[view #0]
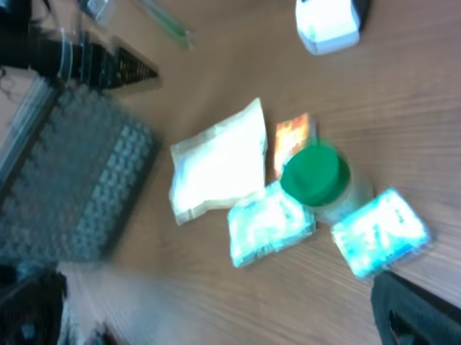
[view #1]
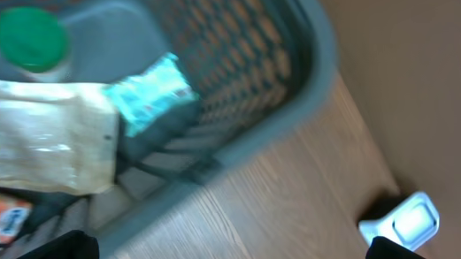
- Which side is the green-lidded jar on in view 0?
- Right.
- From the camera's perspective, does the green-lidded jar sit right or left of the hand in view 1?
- Left.
